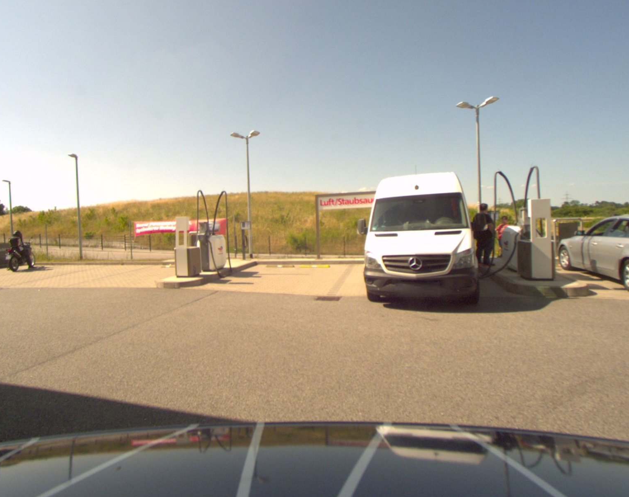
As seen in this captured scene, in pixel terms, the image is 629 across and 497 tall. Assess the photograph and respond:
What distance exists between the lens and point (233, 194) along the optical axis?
59021 mm

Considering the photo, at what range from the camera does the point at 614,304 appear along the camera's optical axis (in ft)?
24.6

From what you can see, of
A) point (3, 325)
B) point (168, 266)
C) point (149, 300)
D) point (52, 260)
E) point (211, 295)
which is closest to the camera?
point (3, 325)

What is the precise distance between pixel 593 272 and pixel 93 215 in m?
51.8

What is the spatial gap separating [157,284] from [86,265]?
8.16m

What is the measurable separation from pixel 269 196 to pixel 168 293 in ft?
157

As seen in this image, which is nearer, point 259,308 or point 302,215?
point 259,308

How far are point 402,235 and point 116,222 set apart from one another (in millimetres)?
42612

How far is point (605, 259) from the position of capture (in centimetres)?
883

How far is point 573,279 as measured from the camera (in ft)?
32.4

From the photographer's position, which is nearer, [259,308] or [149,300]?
[259,308]

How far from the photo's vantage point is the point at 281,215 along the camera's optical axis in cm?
3990

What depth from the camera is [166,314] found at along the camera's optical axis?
7.06 metres

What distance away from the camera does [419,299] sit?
21.2ft

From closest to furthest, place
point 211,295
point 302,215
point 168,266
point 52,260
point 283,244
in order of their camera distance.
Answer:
point 211,295, point 168,266, point 52,260, point 283,244, point 302,215

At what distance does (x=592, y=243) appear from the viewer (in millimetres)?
9646

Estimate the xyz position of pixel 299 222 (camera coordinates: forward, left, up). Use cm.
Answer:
(3982, 189, 281)

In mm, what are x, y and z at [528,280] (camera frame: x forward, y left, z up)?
(8397, -4231, -634)

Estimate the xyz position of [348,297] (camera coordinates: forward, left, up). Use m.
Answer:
(8.60, -0.68, -1.07)

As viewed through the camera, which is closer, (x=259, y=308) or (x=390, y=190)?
(x=259, y=308)

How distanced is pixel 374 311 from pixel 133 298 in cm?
560

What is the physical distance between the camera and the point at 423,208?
344 inches

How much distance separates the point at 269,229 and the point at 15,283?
88.4 ft
